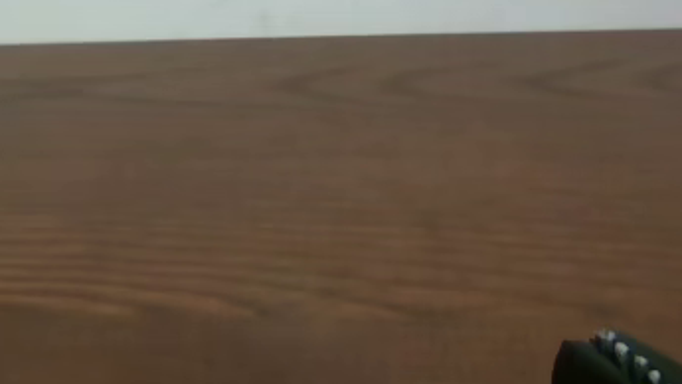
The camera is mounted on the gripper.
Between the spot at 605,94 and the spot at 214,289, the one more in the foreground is the spot at 214,289.
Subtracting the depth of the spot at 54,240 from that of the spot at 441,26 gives 23.5 centimetres.
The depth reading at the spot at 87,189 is 40.7 centimetres.
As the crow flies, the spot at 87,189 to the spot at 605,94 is 38.8 centimetres.
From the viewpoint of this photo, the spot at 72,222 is 37.9 centimetres away.
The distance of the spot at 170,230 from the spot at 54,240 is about 6.8 centimetres.
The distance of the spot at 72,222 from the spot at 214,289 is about 11.0 centimetres.
